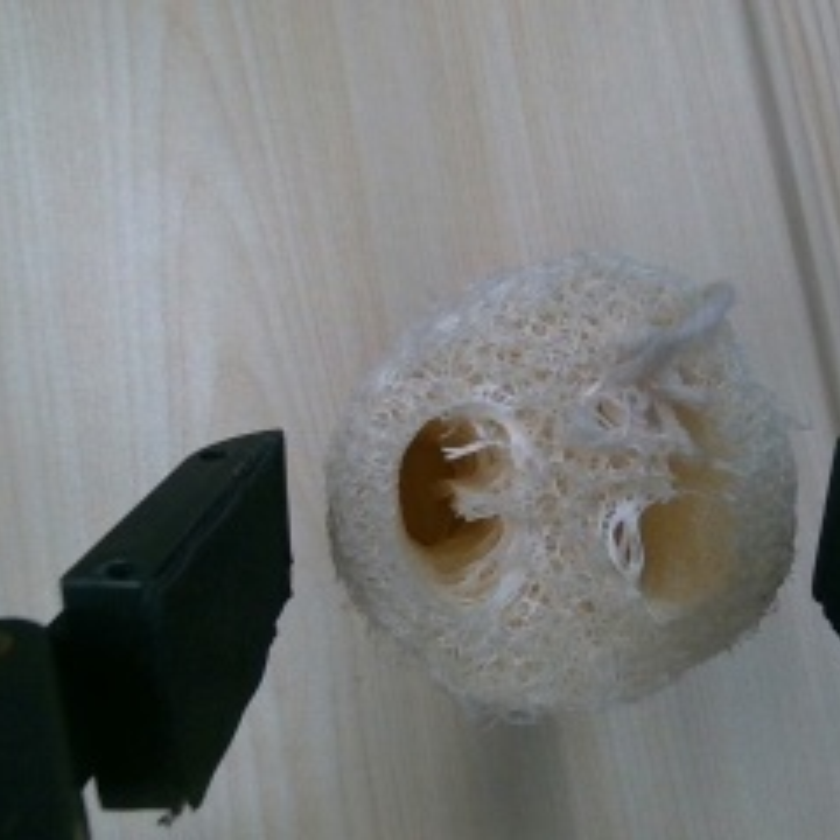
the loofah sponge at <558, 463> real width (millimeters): 61
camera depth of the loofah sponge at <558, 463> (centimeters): 10
